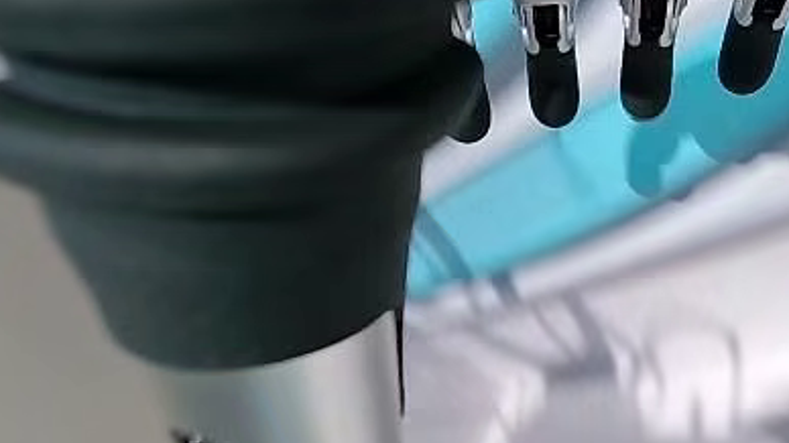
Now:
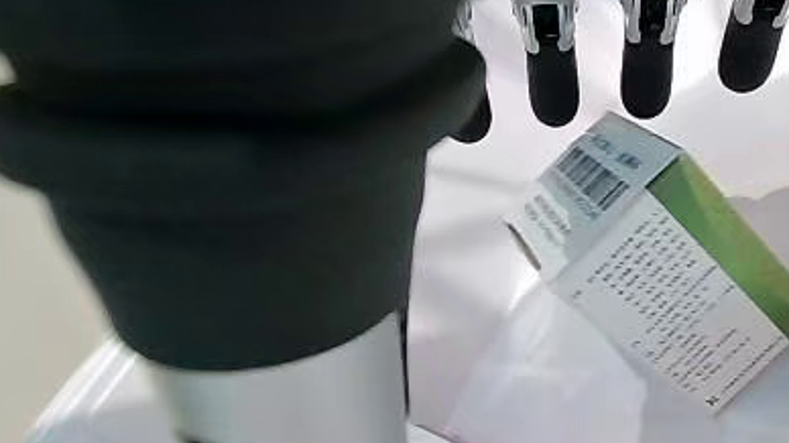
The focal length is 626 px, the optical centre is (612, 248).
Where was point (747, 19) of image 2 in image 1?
on the gripper
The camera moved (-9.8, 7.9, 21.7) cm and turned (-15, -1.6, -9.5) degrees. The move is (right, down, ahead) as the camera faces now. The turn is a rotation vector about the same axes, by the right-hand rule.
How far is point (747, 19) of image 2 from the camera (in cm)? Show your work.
In image 1: it moves with the camera, so can't triangulate
Depth ≈ 12.5 cm
